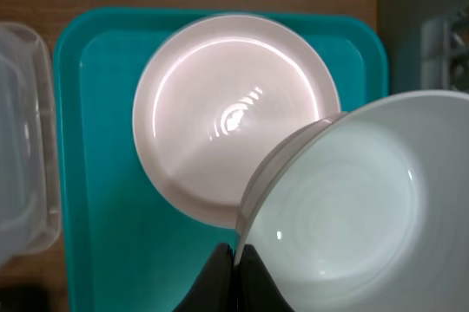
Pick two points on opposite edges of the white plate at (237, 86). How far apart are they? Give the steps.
Actual size ≈ 18.2 cm
Edge pixels: (153, 184), (293, 32)
Size in pixels = √((293 − 153)² + (184 − 32)²) = 207 px
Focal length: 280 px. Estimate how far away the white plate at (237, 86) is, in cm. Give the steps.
Depth = focal length × actual size / size in pixels = 280 × 18.2 / 207 = 24.6 cm
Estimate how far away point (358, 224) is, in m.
0.13
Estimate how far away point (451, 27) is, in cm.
22.0
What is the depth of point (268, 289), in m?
0.06
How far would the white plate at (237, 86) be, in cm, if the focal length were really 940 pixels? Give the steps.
Depth = focal length × actual size / size in pixels = 940 × 18.2 / 207 = 82.6 cm
